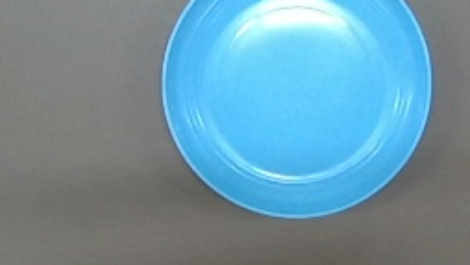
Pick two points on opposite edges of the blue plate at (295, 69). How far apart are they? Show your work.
Actual size ≈ 19.6 cm
Opposite edges: (163, 84), (430, 84)
Size in the image = 430 - 163 = 267 px
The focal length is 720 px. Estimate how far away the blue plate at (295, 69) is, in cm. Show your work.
Distance = focal length · actual size / size in the image = 720 · 19.6 / 267 = 52.9 cm
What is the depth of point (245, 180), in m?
0.544
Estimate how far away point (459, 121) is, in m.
0.559
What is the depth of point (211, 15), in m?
0.530
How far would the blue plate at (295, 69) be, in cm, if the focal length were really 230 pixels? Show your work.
Distance = focal length · actual size / size in the image = 230 · 19.6 / 267 = 16.9 cm
